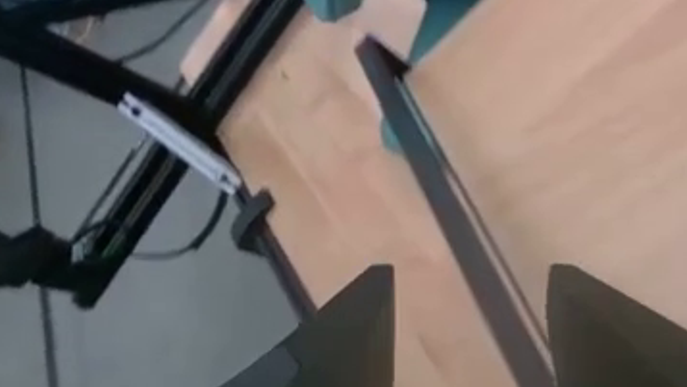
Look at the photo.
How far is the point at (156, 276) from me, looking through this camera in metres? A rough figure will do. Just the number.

2.6

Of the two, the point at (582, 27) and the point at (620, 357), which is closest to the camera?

point at (620, 357)

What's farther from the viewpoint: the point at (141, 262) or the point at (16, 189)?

point at (16, 189)

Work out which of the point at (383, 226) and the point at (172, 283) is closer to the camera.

point at (383, 226)

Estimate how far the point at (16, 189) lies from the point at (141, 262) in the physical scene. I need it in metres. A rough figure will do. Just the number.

2.0

